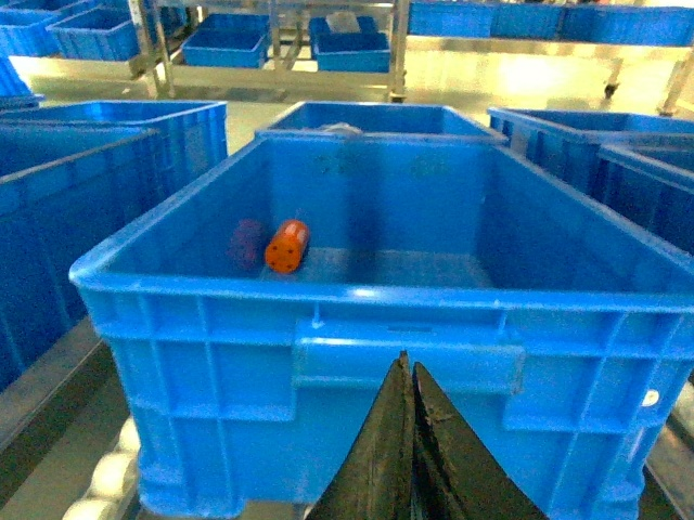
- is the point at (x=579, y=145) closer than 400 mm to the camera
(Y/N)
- N
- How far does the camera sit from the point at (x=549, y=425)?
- Roughly 221 mm from the viewpoint.
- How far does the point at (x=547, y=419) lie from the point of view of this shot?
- Looks like 223 mm.
